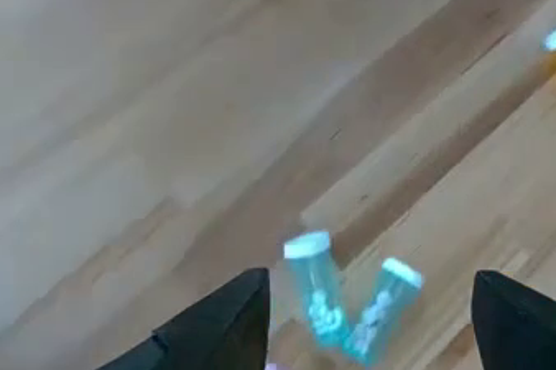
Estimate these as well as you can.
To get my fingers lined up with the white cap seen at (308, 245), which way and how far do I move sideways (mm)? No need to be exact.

26 mm left

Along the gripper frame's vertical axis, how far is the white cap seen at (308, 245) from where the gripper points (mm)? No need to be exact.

80 mm down

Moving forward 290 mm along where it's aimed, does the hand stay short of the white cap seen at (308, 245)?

no

